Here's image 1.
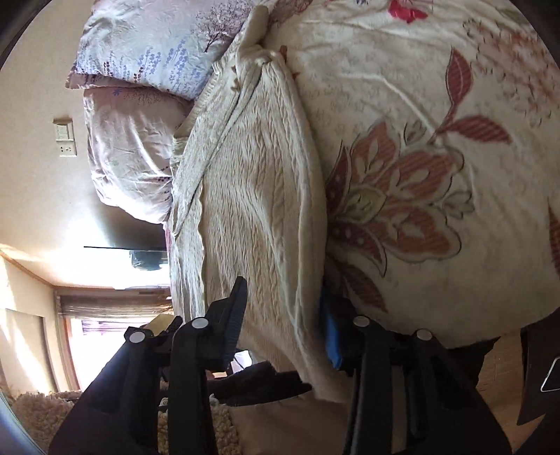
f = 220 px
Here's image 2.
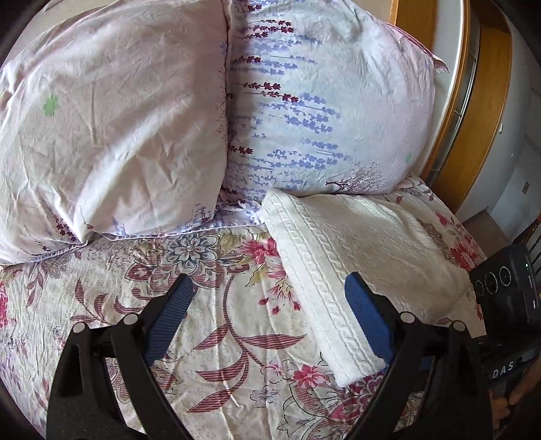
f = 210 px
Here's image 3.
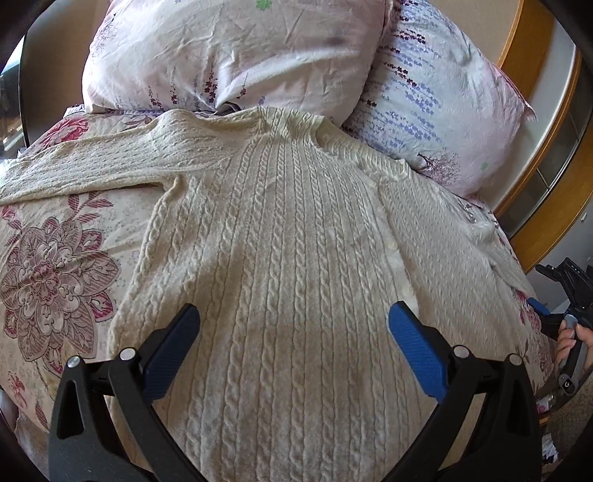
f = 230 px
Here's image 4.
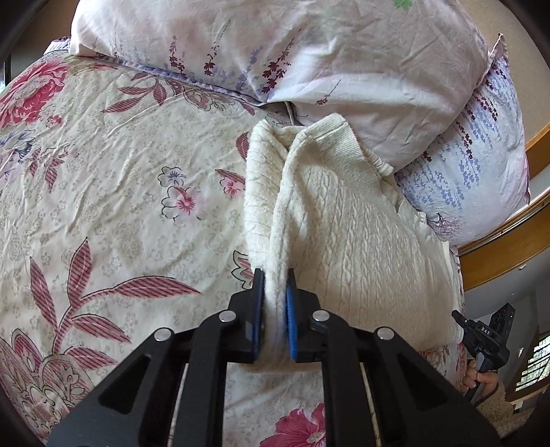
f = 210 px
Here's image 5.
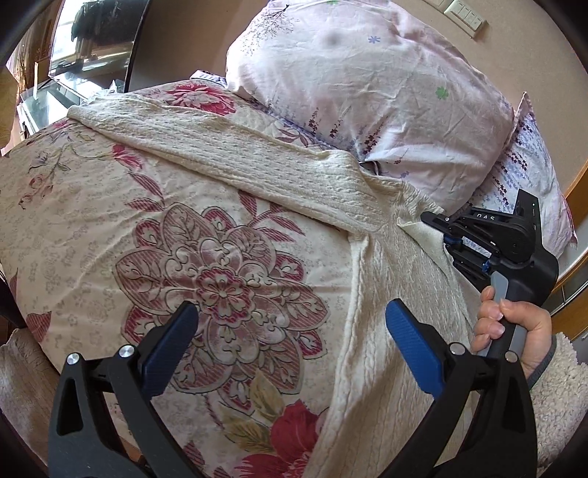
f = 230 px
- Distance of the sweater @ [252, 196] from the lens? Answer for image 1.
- approx. 0.170 metres
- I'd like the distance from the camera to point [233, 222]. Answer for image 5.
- approx. 0.173 metres
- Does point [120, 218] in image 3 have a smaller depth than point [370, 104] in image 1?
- no
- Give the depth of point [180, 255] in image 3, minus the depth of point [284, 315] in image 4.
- 0.048 metres
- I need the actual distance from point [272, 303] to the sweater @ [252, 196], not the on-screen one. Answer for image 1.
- approx. 0.084 metres
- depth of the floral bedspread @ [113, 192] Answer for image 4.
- approx. 0.103 metres
